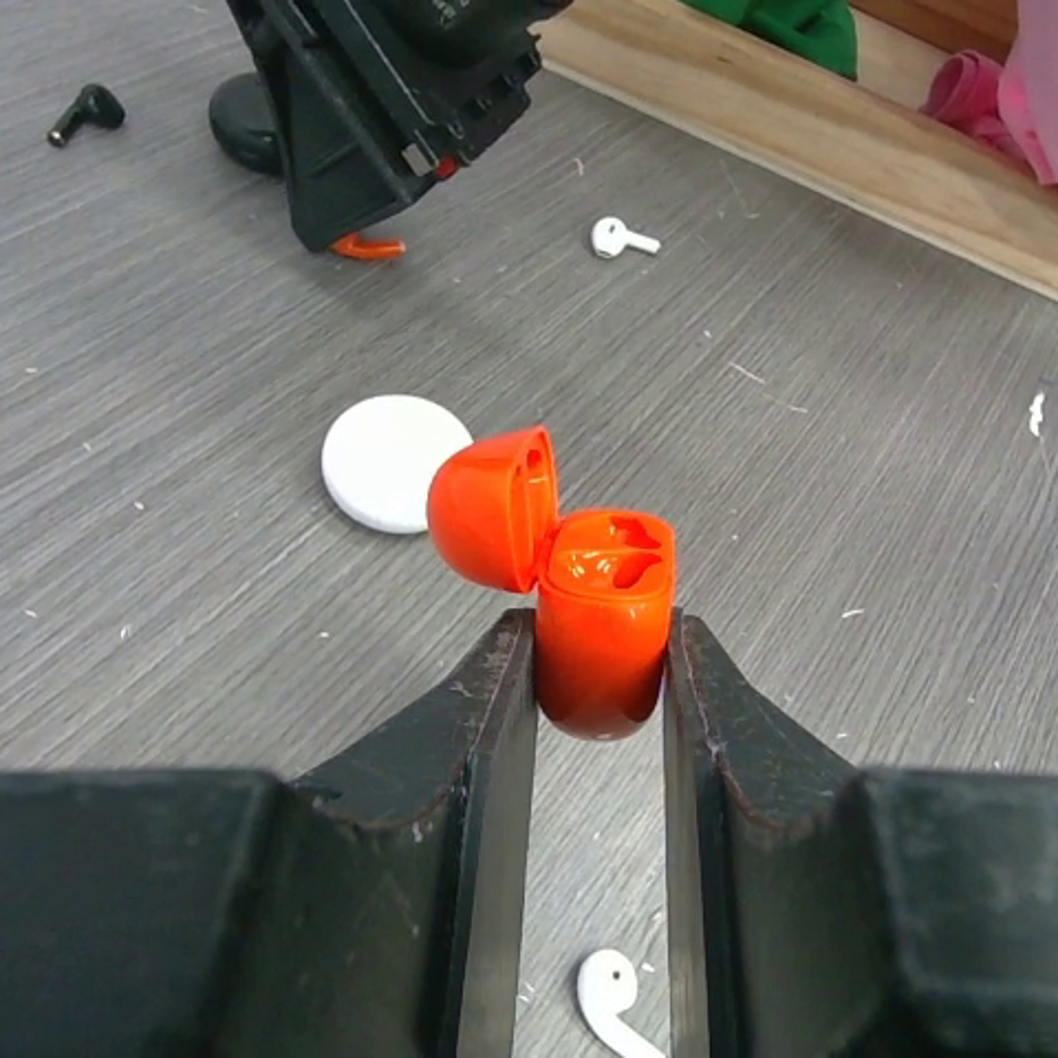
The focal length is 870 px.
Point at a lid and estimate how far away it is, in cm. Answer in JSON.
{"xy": [490, 508], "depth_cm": 12.5}
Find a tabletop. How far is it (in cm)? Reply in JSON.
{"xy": [959, 508], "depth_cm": 35.7}
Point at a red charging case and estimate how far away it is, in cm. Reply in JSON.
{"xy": [611, 591], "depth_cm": 12.4}
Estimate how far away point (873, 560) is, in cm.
32.9
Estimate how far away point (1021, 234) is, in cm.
44.1
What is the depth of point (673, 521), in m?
0.313
